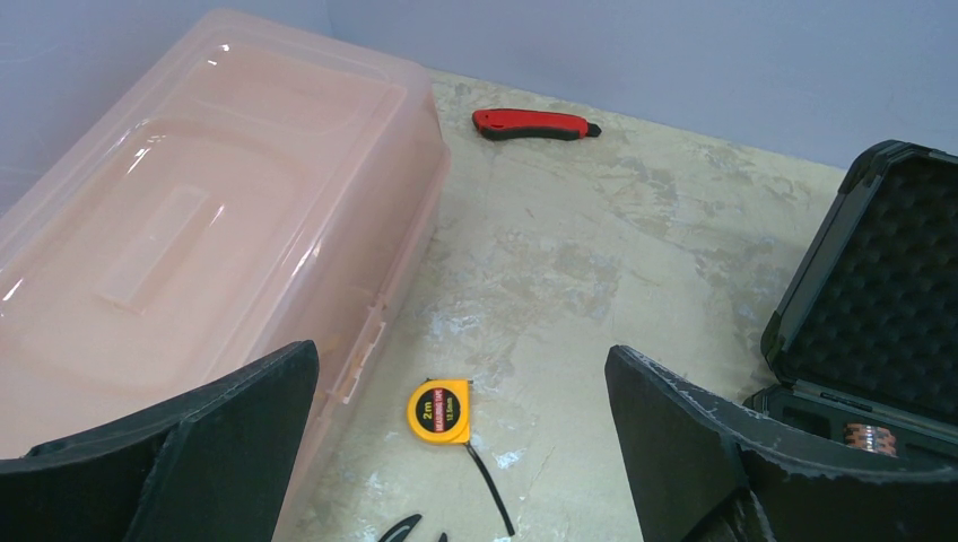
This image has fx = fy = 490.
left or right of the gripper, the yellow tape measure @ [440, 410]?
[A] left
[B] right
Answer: [A] left
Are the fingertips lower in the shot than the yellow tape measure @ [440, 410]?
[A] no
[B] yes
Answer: [A] no
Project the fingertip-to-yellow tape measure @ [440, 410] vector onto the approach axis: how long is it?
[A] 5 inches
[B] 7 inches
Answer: [A] 5 inches
